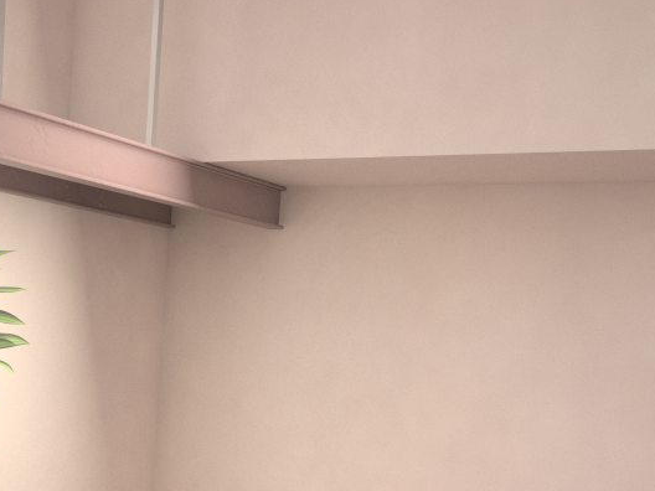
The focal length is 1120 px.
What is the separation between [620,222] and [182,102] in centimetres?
202

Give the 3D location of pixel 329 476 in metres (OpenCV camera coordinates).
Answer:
(0.01, 1.13, 5.50)

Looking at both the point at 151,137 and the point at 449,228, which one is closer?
the point at 151,137

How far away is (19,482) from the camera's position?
5.22m

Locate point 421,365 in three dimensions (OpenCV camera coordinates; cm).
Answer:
(44, 56, 533)

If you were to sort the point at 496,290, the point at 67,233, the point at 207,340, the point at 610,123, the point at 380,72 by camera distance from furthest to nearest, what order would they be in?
the point at 207,340
the point at 67,233
the point at 496,290
the point at 380,72
the point at 610,123

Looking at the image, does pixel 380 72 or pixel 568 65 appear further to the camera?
pixel 380 72

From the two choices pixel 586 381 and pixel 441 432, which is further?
pixel 441 432

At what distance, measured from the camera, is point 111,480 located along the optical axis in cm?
577

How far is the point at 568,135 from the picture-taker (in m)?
4.39

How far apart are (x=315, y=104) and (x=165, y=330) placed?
175cm

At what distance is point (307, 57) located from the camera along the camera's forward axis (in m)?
5.04

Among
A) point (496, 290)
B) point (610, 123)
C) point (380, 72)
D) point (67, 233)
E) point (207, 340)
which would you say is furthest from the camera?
point (207, 340)

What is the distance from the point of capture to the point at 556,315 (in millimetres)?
5024

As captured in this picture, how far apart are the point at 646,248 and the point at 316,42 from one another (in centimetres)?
163

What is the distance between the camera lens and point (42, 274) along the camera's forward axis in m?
5.39

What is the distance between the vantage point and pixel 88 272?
5661mm

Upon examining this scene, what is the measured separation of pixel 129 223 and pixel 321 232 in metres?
1.02

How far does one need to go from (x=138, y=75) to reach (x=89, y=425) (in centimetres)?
170

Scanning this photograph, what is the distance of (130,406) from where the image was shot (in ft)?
19.4

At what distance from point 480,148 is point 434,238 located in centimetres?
88

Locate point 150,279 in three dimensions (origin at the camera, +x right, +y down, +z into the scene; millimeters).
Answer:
(-939, 184, 6066)

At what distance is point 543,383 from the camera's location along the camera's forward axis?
5.01 meters
